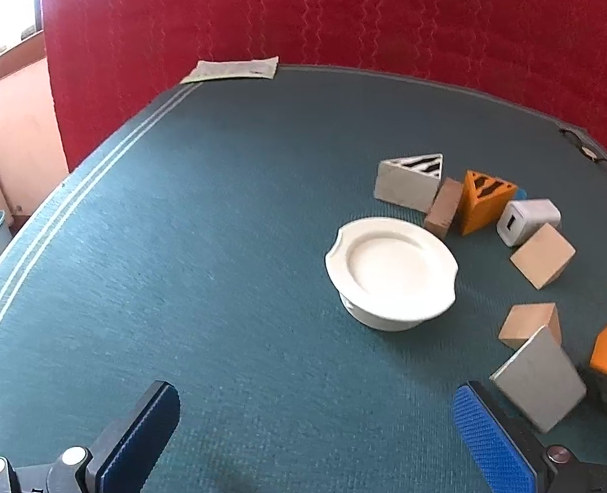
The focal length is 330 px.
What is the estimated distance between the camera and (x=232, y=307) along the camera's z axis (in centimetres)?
16.4

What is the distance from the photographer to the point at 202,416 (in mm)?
123

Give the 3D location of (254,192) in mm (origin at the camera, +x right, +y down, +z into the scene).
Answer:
(-35, -39, 238)

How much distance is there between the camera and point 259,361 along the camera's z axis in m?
0.143

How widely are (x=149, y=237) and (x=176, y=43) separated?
1.769ft

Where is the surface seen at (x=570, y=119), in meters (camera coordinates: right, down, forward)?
(0.545, -0.289, 0.500)

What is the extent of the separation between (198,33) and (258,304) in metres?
0.594

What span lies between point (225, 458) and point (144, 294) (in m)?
0.099

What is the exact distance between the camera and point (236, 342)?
0.491 feet

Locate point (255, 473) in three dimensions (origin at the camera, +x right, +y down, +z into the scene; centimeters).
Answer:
(-2.0, 8.6, 10.6)

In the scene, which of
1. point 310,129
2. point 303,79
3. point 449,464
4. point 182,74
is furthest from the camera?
point 182,74

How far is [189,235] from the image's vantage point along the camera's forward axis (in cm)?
20.4

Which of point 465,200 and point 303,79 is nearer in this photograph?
point 465,200

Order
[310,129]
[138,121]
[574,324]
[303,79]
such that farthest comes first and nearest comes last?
[303,79] > [138,121] > [310,129] > [574,324]

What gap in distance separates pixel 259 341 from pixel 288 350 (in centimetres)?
1.5

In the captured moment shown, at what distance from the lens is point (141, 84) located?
23.32 inches

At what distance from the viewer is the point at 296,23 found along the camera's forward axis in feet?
1.651

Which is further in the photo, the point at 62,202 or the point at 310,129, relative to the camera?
the point at 310,129

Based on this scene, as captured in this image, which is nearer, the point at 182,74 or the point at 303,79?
the point at 303,79

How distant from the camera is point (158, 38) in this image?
531 millimetres

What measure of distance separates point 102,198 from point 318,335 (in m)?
0.210

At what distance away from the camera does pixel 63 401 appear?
0.120 meters

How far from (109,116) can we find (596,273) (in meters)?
0.874
